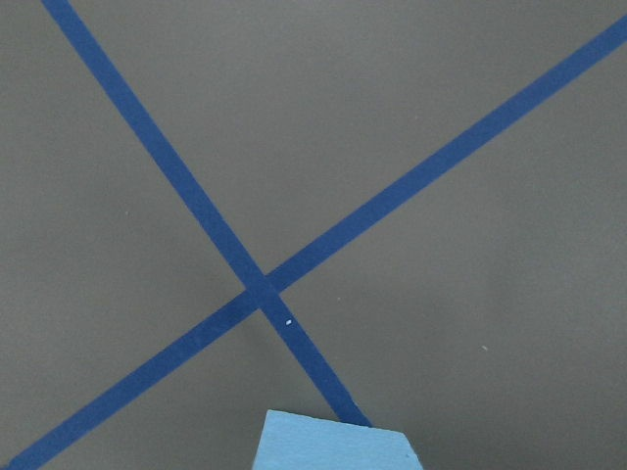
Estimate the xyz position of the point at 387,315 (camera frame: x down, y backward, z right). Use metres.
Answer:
(0.036, -0.207, 0.034)

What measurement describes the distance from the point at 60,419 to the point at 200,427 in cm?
6.4

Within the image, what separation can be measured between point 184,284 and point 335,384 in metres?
0.082

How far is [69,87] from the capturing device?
0.695ft

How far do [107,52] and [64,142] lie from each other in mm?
47

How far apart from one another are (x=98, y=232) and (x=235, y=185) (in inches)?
2.61

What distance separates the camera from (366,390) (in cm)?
20.5

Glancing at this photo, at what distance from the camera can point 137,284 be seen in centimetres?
20.7

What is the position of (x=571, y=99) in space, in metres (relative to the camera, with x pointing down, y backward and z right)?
(-0.064, -0.212, 0.121)

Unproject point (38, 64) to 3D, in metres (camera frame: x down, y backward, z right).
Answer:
(-0.081, -0.213, -0.129)

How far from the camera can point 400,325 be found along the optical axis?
0.206 meters

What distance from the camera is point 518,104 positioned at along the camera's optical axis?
0.211 meters

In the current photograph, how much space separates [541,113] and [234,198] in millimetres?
148

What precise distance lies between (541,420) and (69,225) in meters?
0.232

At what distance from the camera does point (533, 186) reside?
0.689 ft

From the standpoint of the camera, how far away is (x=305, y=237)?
20.8 centimetres

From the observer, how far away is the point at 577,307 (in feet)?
0.680

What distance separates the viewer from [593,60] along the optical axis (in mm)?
213
